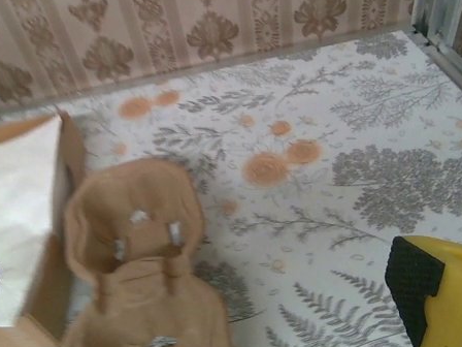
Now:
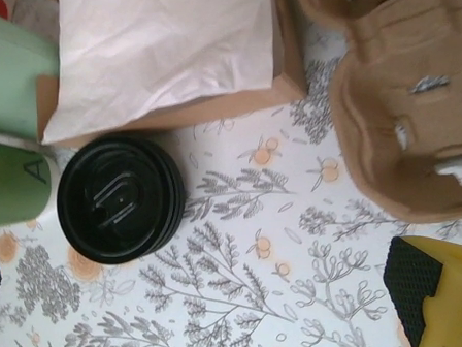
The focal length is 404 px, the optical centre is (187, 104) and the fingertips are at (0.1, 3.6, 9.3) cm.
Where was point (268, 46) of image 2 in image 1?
[23, 287]
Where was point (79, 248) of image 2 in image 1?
out of view
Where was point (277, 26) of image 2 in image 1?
[41, 270]
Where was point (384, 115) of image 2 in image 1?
out of view
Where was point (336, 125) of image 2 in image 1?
out of view
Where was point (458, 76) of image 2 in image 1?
[181, 338]
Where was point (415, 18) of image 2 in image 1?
[142, 278]
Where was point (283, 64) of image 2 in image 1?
[31, 306]
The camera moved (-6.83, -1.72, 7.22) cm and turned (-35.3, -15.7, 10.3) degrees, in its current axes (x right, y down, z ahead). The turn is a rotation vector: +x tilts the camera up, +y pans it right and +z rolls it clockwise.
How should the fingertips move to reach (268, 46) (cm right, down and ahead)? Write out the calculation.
Match in image 1: (23, 287)
Lens distortion: small
Corrected for the turn = (23, 287) rotated by (35.3, 15.7, -10.3) degrees = (161, 36)
Parallax in x = 161 - 268 = -107 px
Pixels from centre = 161 - 187 = -26 px
Depth = (focal length * move right - pixels from centre * move ahead) / parallax = (404 * (-6.83) - (-26) * 7.22) / (-107) = (-2759.32 - (-187.72)) / (-107) = -2571.6 / (-107) = 24.0 cm
Right of the camera = (x - centre x) * depth / focal length = (268 - 187) * 24.0 / 404 = 4.8 cm
Down from the camera = (y - centre y) * depth / focal length = (46 - 104) * 24.0 / 404 = -3.4 cm
Offset = (right, down, depth) - fingertips = (4.8, -3.4, 24.0) - (0.1, 3.6, 9.3) = (4.7, -7.0, 14.7) cm
Is that point where the fingertips would close? no
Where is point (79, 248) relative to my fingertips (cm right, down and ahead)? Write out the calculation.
Match in image 1: out of view, so can't triangulate
Depth: about 28.5 cm
Right of the camera = (x - centre x) * depth / focal length = (79 - 187) * 28.5 / 404 = -7.6 cm
Down from the camera = (y - centre y) * depth / focal length = (248 - 104) * 28.5 / 404 = 10.2 cm
Offset = (right, down, depth) - fingertips = (-7.6, 10.2, 28.5) - (0.1, 3.6, 9.3) = (-7.7, 6.6, 19.2) cm
Is that point where the fingertips would close? no
